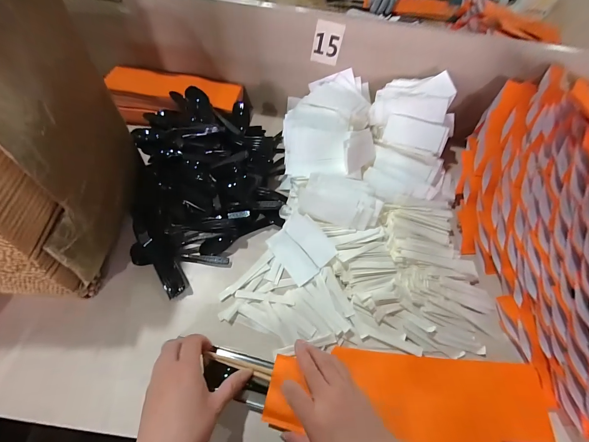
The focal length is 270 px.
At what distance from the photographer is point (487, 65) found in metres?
0.496

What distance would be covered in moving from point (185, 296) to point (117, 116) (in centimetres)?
28.8

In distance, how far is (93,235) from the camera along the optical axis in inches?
14.42

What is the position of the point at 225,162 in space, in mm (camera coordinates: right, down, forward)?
(-112, -96, 442)

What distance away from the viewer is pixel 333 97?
54.7 centimetres

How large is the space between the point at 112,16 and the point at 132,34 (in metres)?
0.039

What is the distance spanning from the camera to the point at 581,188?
37.9 cm

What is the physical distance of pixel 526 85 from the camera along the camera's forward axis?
461mm

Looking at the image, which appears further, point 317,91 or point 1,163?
point 317,91

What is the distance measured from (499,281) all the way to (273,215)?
1.285 ft

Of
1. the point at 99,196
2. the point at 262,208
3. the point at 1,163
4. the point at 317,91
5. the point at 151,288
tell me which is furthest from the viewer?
the point at 317,91

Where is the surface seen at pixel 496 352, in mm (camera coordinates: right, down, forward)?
(304, 197, 411)

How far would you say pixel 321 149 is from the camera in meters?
0.472

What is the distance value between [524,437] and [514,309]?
162 mm

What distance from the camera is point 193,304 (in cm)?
41.7

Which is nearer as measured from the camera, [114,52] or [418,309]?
[418,309]

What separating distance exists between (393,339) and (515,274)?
225mm

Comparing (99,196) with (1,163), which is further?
(99,196)

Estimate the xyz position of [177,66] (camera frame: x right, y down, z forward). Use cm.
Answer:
(-24.8, -32.8, 57.8)

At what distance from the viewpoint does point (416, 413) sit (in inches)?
13.91

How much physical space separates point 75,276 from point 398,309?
0.453 metres

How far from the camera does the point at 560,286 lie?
1.226 ft

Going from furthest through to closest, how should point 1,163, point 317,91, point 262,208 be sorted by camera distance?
point 317,91 > point 262,208 > point 1,163
